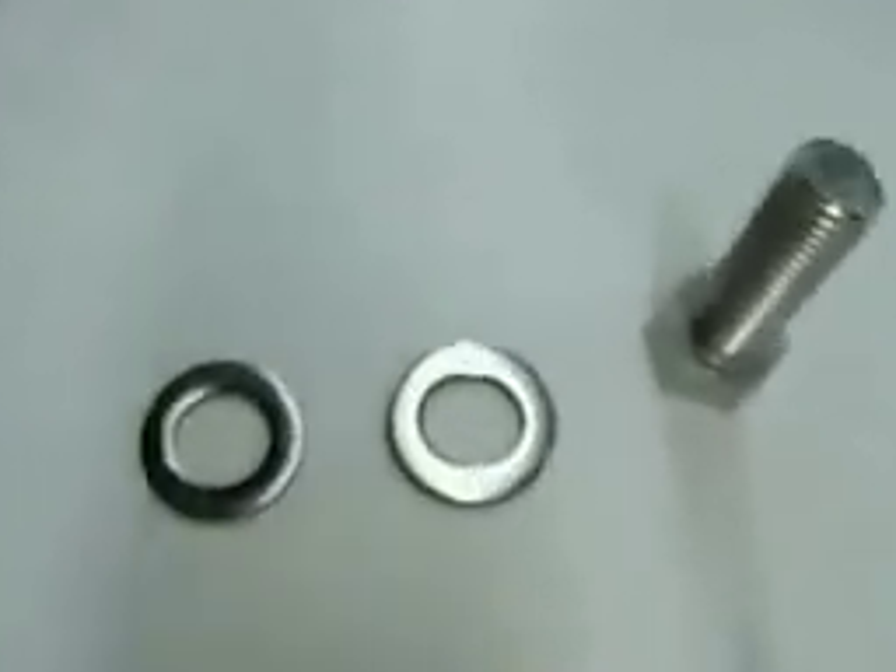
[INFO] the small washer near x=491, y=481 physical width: 35 mm
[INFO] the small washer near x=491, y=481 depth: 152 mm
